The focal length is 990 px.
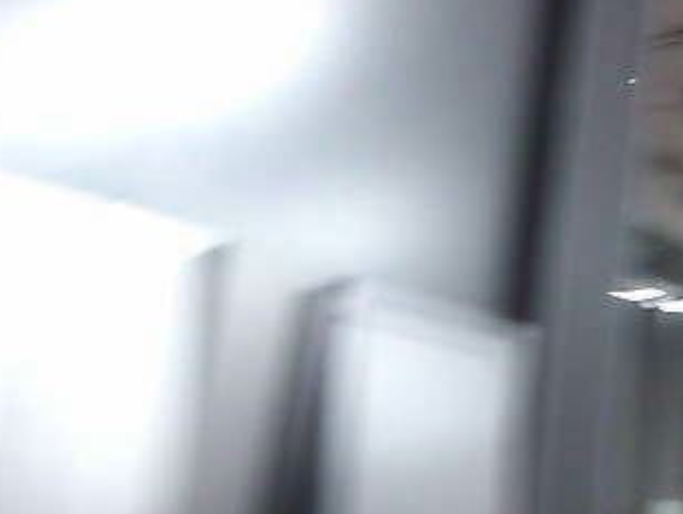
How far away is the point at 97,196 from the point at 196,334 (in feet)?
0.119

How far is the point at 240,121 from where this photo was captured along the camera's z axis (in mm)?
234

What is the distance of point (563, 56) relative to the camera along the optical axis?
1.149 feet

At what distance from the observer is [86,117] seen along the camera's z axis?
0.199 m

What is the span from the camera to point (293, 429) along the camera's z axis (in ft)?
0.764

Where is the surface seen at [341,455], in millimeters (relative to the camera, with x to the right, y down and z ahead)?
(0, 49, 244)

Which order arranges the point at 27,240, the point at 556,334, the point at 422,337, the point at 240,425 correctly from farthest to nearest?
the point at 556,334 > the point at 422,337 > the point at 240,425 > the point at 27,240

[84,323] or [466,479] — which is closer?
[84,323]

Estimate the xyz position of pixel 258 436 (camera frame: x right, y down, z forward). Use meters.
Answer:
(-0.019, 0.040, 0.223)

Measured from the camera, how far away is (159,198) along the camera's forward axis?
0.693 feet

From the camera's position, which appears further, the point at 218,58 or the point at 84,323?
the point at 218,58

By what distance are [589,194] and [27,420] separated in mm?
227

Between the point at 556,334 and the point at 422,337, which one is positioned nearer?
the point at 422,337

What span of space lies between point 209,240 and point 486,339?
0.112 metres

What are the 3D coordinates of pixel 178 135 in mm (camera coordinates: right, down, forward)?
(-36, -27, 218)

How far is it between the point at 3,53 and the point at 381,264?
12.2cm

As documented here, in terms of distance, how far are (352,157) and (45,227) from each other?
0.103 m

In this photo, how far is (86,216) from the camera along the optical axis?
0.195 m

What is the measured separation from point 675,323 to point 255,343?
300.5 centimetres

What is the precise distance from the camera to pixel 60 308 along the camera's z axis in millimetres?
185

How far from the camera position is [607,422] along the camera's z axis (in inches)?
13.51

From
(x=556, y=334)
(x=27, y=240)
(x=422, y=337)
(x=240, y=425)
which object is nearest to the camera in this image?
(x=27, y=240)

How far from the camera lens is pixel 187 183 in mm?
219
